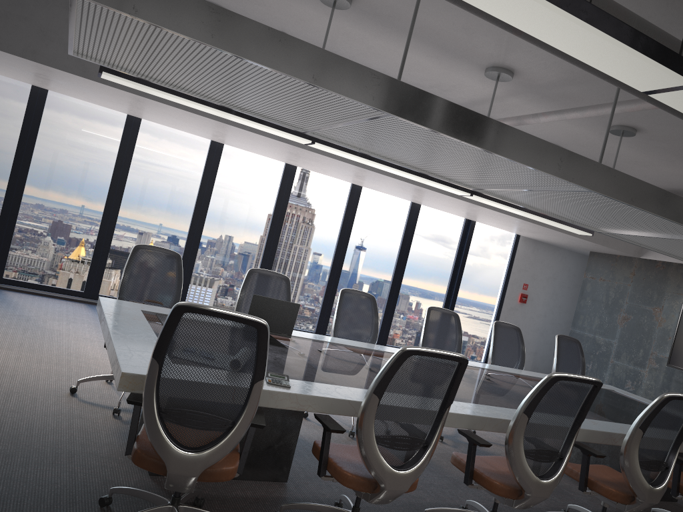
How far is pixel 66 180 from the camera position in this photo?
25.1 feet

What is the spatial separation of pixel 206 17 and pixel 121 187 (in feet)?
18.5

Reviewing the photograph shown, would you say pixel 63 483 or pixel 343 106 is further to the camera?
pixel 343 106

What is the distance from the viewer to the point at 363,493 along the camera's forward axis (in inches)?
116

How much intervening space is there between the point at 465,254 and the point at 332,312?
266cm

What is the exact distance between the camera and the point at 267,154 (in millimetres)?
8183

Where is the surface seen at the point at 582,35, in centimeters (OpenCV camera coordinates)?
(86, -79, 210)

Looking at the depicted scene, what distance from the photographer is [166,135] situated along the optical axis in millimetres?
8102

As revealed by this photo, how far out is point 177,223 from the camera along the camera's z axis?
27.2 feet

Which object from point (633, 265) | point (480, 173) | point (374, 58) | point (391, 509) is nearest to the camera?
point (391, 509)

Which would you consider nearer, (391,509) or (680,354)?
(391,509)

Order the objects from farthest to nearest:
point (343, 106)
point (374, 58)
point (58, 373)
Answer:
point (374, 58) → point (58, 373) → point (343, 106)

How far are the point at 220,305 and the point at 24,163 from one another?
10.4 feet

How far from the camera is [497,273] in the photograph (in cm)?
1073

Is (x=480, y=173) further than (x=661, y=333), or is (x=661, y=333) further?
(x=661, y=333)

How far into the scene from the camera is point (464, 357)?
110 inches

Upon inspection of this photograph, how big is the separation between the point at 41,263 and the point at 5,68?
2.46 meters

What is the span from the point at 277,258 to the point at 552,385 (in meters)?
6.26

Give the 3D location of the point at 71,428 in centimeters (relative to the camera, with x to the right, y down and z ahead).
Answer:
(-170, 109, 373)

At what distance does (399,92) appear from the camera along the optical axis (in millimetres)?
3264

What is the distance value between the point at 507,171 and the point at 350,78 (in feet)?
4.98

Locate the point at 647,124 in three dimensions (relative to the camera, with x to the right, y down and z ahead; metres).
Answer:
(2.88, -1.24, 5.58)

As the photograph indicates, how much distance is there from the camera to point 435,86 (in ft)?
19.8
